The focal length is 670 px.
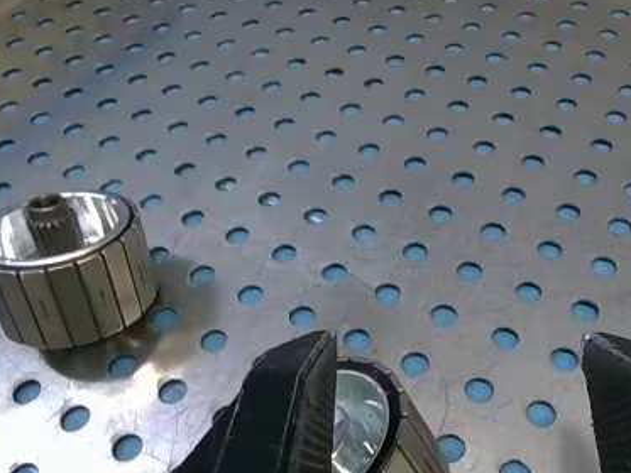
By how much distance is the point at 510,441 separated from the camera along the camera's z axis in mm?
133

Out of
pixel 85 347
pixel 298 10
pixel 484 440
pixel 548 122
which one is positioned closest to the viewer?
pixel 484 440

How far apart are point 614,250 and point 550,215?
20 mm

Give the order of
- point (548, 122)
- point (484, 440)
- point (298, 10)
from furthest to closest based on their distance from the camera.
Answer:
1. point (298, 10)
2. point (548, 122)
3. point (484, 440)

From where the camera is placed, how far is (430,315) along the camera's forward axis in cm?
15.8

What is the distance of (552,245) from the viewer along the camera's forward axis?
170 mm

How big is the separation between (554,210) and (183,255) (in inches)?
3.91

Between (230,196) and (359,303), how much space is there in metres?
0.054

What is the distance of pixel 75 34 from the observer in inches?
10.45

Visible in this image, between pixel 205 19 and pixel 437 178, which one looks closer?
pixel 437 178

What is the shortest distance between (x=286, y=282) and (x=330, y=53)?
0.338 ft

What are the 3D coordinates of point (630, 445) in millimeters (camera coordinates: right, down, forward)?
(41, 27, 82)

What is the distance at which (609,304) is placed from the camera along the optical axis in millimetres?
153

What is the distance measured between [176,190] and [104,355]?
0.057m

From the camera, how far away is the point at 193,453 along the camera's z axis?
0.232 ft

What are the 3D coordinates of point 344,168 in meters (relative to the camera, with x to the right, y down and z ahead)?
(0.009, -0.020, 0.197)

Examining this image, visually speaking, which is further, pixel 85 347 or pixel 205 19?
pixel 205 19

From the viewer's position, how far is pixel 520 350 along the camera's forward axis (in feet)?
0.485

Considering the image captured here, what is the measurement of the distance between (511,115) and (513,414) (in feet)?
0.340

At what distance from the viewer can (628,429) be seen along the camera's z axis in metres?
0.083

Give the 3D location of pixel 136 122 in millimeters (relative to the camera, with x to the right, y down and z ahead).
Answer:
(-56, -36, 223)

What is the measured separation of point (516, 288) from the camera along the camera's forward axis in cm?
16.0

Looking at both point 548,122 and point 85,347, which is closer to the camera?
point 85,347
